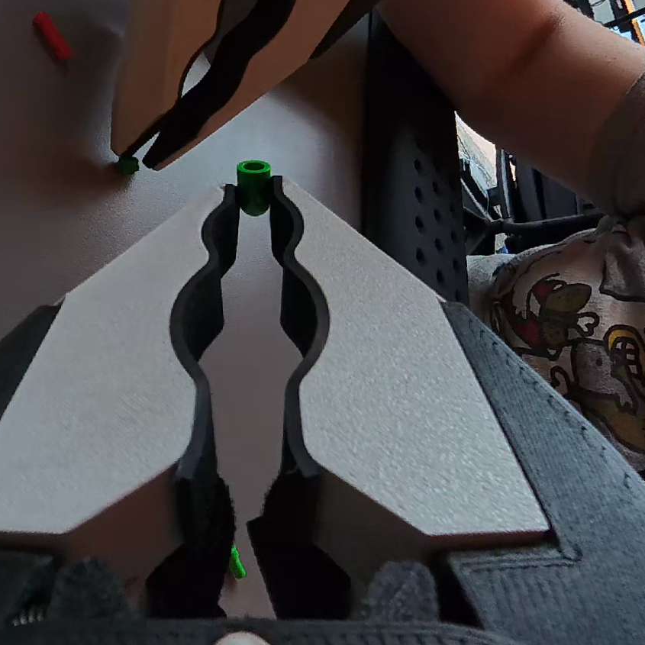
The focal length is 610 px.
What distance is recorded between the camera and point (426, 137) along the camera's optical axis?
38.5 cm

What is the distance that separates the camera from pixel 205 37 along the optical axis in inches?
6.61

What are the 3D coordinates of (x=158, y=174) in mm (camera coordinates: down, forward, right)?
(-55, 210, -60)

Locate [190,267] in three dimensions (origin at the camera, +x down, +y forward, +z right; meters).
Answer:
(-0.010, 0.101, -0.023)

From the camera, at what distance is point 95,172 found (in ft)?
0.611

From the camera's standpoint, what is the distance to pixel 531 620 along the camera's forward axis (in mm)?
64

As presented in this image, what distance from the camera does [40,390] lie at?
0.079m

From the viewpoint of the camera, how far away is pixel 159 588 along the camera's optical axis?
0.180 meters

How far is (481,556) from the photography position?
68 millimetres

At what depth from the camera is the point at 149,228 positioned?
20.1 centimetres

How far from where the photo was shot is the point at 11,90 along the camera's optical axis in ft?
0.543
